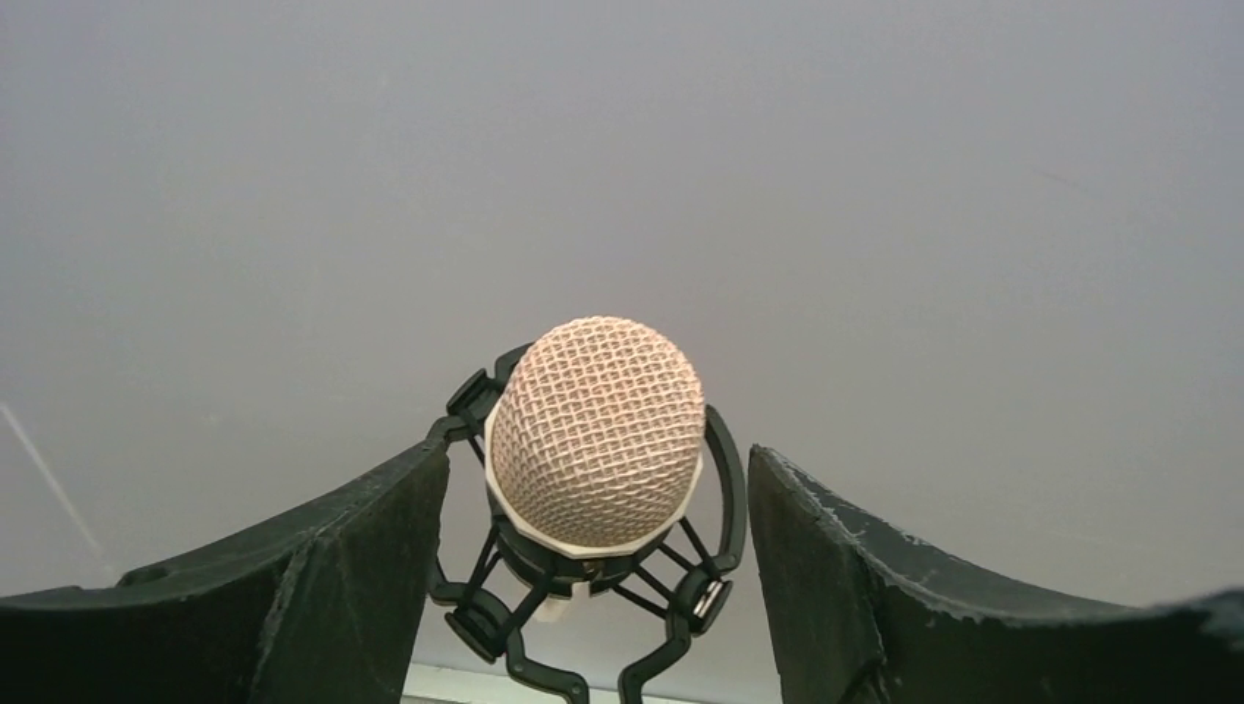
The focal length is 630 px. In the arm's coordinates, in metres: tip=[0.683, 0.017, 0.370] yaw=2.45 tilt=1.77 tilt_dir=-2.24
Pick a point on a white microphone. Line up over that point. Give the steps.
White microphone: pixel (593, 426)
Where the gripper would land: (597, 460)
Gap right in the picture ≈ -0.003 m
Gap up in the picture ≈ -0.018 m, after correcting for the viewing angle (in raw pixels, the point is above the landing spot)
Picture right, in the arm's axes = (cos(yaw), sin(yaw)) = (cos(2.45), sin(2.45)) = (-0.770, 0.638)
Picture up, in the arm's axes = (-sin(yaw), cos(yaw)) = (-0.638, -0.770)
Move = gap right * picture right + gap up * picture up = -0.003 * (-0.770, 0.638) + (-0.018) * (-0.638, -0.770) = (0.014, 0.012) m
Target = tip + move = (0.683, 0.017) + (0.014, 0.012) = (0.697, 0.029) m
Length of the move = sqrt(0.014^2 + 0.012^2) = 0.018 m
Lined up already (within 0.02 m)? 0.018 < 0.02, so yes
